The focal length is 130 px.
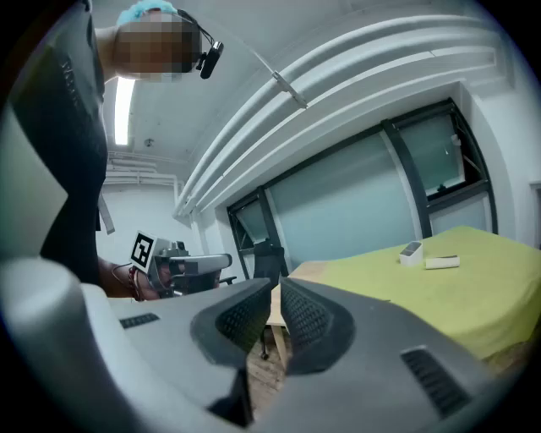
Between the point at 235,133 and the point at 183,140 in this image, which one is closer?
the point at 235,133

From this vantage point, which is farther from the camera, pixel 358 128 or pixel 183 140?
pixel 183 140

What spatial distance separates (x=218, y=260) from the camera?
0.201 m

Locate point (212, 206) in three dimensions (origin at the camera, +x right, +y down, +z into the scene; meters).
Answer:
(-1.132, -0.138, 2.164)

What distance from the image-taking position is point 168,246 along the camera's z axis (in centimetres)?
20.4

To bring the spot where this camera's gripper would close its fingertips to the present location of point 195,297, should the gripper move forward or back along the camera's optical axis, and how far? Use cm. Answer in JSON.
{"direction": "back", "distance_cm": 4.6}

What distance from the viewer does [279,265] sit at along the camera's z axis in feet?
4.330

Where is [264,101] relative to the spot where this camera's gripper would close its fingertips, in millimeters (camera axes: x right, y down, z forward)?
(-69, -832, 603)

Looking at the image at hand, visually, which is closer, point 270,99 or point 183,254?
point 183,254

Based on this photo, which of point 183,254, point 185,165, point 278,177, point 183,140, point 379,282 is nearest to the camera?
point 183,254

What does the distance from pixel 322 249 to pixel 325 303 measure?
1.481 m

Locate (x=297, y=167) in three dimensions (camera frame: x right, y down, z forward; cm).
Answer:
(27.3, -55.5, 145.1)

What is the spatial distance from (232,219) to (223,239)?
41.6 cm

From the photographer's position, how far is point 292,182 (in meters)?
1.567

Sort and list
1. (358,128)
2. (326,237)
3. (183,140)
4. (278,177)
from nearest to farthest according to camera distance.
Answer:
(358,128) < (326,237) < (278,177) < (183,140)

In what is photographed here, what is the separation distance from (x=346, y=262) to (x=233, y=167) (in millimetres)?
1559

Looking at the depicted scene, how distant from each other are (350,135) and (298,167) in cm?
65.6

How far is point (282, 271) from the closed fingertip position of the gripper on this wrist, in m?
1.708

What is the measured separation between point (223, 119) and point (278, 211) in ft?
6.040

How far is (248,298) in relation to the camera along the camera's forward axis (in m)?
0.074

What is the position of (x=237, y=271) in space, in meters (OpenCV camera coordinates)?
(-0.657, 0.997, 2.043)

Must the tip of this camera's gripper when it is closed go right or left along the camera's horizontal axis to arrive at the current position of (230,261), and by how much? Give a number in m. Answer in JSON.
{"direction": "left", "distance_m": 0.073}

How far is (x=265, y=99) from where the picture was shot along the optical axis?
0.694 meters

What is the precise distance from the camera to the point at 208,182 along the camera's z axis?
62.46 inches

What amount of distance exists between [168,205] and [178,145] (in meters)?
1.304

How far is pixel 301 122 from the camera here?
1.012 m

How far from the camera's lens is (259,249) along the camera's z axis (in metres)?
1.515
